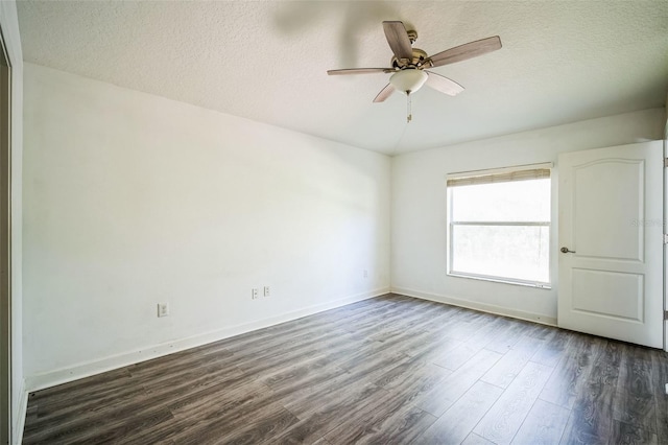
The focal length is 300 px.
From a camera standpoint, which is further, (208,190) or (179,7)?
(208,190)

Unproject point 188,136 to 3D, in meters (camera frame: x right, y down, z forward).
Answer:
(-1.51, -0.89, 3.08)

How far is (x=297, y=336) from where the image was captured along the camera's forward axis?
130 inches

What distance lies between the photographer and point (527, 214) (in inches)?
157

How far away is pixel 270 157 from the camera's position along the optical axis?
12.3 ft

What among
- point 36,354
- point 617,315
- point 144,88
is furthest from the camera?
point 617,315

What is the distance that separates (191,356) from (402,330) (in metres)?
2.26

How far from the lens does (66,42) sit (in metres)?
2.04

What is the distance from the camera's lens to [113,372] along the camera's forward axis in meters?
2.53

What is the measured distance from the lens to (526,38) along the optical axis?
78.0 inches

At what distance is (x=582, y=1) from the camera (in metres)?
1.66

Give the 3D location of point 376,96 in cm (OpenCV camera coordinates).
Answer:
(38, -112, 264)

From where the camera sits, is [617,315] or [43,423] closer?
[43,423]

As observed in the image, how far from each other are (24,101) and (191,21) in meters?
1.56

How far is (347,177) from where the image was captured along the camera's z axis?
4.70m

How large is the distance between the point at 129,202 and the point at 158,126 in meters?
0.78

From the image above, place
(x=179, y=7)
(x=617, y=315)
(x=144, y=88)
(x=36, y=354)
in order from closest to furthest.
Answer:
(x=179, y=7)
(x=36, y=354)
(x=144, y=88)
(x=617, y=315)

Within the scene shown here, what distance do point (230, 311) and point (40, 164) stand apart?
2.11 metres

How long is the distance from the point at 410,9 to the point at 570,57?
138 cm

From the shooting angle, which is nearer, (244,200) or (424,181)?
(244,200)

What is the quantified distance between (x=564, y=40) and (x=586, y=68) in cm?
56

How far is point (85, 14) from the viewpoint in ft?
5.87

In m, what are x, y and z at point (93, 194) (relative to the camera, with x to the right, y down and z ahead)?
(-2.06, -0.24, 2.55)
